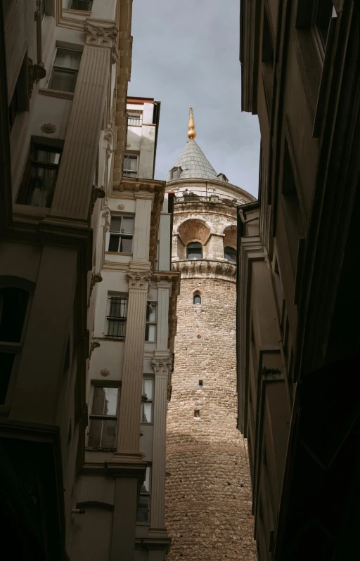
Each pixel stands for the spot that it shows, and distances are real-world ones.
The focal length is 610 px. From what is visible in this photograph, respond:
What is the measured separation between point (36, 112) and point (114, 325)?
842cm

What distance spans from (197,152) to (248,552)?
44325 mm

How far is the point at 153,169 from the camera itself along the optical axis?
82.5ft

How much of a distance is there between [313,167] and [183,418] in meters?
31.0

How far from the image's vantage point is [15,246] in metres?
10.1

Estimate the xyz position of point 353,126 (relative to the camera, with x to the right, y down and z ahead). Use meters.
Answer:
(1.77, -1.57, 6.26)

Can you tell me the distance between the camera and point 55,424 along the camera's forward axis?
820 cm

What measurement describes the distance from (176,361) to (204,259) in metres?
9.81

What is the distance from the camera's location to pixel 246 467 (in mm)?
35594

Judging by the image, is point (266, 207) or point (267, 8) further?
point (266, 207)

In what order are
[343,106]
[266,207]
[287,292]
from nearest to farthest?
[343,106]
[287,292]
[266,207]

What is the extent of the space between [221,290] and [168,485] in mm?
16343

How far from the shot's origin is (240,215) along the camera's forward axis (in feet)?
61.2

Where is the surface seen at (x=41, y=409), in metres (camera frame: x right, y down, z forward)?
(-1.90, 1.76, 8.40)

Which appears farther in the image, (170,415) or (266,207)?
(170,415)

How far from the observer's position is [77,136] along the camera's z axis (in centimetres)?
1212

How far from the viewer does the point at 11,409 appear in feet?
27.2

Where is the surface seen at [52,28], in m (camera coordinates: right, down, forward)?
(-3.00, -5.92, 14.43)

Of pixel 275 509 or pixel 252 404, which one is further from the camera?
pixel 252 404

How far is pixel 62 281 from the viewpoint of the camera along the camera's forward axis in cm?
967

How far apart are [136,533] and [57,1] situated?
562 inches

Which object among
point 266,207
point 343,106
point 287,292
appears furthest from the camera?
point 266,207

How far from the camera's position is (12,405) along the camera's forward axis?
834 cm
